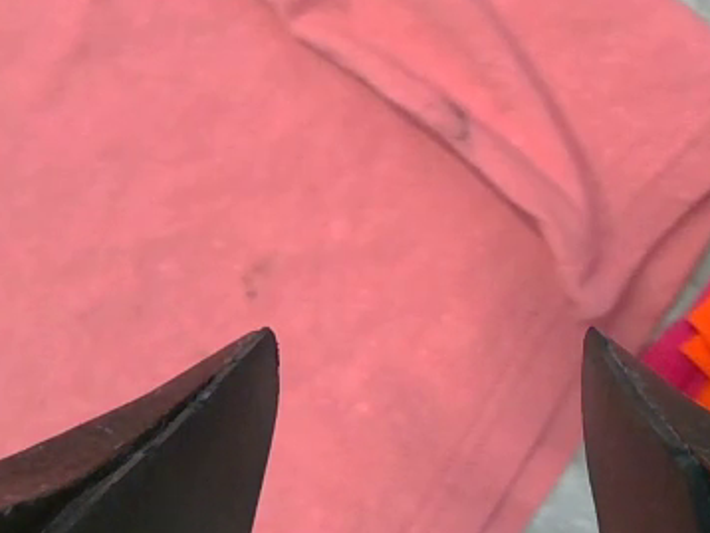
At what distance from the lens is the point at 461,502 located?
252 millimetres

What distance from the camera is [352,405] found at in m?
0.251

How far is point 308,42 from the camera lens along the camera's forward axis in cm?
23.8

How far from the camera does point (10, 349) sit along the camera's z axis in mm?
257

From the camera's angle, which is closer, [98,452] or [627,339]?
[98,452]

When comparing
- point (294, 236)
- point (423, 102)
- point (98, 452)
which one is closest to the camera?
point (98, 452)

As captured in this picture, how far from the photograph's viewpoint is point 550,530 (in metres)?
0.252

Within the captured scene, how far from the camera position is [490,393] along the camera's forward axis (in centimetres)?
24.8

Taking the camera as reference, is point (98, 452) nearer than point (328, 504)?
Yes

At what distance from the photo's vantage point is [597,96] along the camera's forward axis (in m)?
0.235

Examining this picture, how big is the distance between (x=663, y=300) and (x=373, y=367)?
9.5 centimetres

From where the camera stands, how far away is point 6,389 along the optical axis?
258 millimetres

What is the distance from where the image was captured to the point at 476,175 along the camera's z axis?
24.2 cm

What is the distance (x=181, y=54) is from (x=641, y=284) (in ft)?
0.526

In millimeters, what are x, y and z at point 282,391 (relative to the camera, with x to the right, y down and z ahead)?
(-22, 39, 252)

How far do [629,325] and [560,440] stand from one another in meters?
0.044

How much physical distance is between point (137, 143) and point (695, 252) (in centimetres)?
17.8

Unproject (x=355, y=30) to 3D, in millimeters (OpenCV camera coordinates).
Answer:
(1, -71, 236)

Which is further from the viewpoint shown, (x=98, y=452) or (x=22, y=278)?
(x=22, y=278)

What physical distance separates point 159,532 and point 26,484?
0.74 inches

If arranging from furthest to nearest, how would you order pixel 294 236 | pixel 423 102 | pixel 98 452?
pixel 294 236 → pixel 423 102 → pixel 98 452

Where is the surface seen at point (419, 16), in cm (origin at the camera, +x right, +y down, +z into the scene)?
(1.9, -7.5, 23.2)

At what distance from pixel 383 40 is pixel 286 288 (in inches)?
3.23
